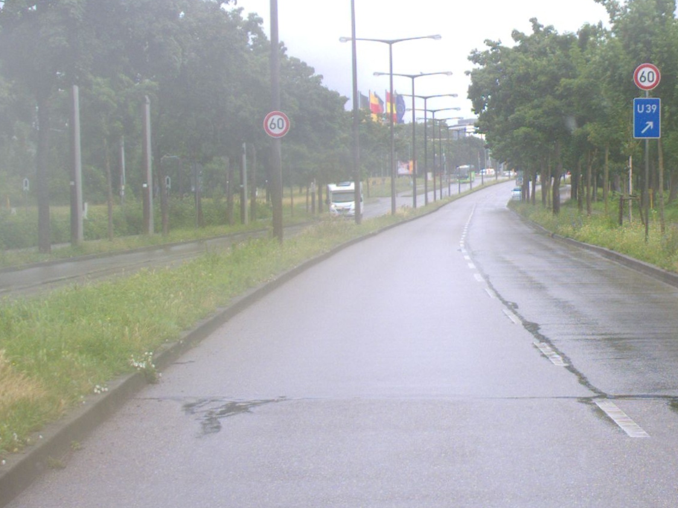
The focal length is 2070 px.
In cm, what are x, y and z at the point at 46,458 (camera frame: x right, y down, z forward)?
(-155, 108, 1107)

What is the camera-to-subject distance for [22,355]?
603 inches

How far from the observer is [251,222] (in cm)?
4708

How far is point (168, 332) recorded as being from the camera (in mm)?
19138

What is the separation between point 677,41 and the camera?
48576 millimetres

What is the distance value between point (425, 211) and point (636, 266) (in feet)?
16.2

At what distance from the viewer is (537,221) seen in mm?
46839

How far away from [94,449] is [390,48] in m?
35.0

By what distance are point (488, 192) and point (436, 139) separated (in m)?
1.69

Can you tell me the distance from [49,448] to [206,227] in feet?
118

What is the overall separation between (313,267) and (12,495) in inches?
1166

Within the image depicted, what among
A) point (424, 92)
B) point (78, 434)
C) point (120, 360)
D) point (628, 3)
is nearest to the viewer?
point (78, 434)

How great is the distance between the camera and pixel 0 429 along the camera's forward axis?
11.3m

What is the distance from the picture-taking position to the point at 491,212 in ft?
154

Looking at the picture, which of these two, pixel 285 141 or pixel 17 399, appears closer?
pixel 17 399

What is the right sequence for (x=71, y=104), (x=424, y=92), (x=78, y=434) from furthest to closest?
(x=71, y=104)
(x=424, y=92)
(x=78, y=434)

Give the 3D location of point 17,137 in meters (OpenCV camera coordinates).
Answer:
(-9.65, -3.49, 62.55)

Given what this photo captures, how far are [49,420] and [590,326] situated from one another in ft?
117

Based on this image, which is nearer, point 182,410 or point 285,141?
point 182,410

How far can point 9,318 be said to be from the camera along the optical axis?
19474 mm

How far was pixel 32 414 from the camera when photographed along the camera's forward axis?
39.5ft

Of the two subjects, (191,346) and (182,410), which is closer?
(182,410)

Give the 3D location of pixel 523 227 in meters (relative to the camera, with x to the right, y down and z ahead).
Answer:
(4.20, -0.60, 46.86)
